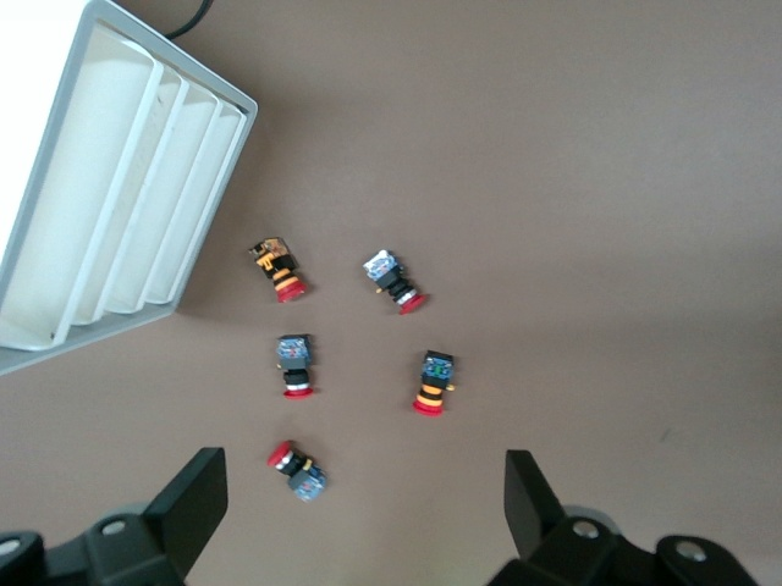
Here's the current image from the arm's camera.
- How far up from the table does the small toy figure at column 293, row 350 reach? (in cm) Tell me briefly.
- Its top is 3.0cm up.
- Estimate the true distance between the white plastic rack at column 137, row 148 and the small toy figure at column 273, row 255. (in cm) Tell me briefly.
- That's roughly 19.8cm.
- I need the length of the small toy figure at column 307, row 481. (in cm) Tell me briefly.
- Maybe 8.0cm.
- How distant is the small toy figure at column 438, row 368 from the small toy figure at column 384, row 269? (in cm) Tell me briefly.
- Estimated: 13.5cm.
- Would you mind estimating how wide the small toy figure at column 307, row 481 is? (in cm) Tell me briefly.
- About 3.8cm, judging by the image.
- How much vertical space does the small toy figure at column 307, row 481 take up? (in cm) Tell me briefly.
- Its top is 2.8cm up.
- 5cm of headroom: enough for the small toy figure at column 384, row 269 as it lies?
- Yes
